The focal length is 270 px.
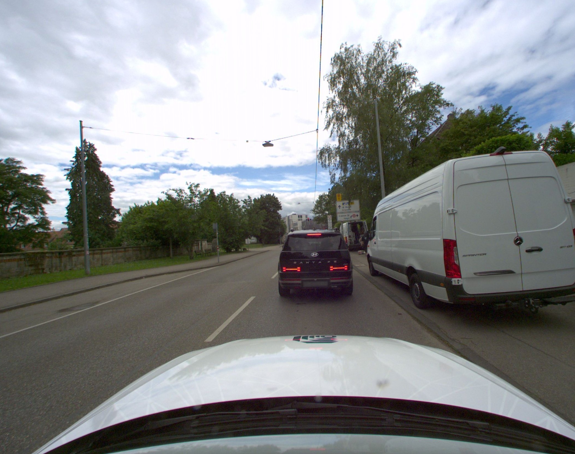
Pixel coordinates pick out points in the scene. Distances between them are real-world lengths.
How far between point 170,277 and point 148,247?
51.5ft

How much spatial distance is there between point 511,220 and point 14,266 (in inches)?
812

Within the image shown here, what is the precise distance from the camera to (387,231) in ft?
22.7

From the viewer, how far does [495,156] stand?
3.80 meters

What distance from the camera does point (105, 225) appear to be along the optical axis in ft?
169

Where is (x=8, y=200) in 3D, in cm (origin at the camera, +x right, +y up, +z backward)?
(-4200, 388, -4471)

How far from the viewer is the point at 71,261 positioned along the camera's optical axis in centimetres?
1827

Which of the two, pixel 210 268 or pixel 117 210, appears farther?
pixel 117 210

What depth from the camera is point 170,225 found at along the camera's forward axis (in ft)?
74.5

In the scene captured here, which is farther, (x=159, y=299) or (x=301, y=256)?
(x=159, y=299)

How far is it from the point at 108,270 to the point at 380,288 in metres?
16.9

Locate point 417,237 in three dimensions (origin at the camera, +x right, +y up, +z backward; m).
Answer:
(2.48, -0.21, -4.84)

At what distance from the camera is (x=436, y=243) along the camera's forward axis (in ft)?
13.3

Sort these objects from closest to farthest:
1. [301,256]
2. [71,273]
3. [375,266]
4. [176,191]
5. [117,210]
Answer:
1. [301,256]
2. [375,266]
3. [71,273]
4. [176,191]
5. [117,210]

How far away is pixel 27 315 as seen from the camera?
746cm

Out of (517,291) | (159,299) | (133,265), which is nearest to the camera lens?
(517,291)

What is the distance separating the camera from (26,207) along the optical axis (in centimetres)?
4685

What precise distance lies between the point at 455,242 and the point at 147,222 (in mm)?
26811

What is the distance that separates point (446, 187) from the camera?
3882mm

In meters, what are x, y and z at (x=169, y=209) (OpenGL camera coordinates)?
(-10.71, 1.54, -25.87)

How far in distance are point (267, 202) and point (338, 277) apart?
5451 centimetres

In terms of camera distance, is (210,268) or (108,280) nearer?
(108,280)

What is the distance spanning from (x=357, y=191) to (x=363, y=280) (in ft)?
47.4
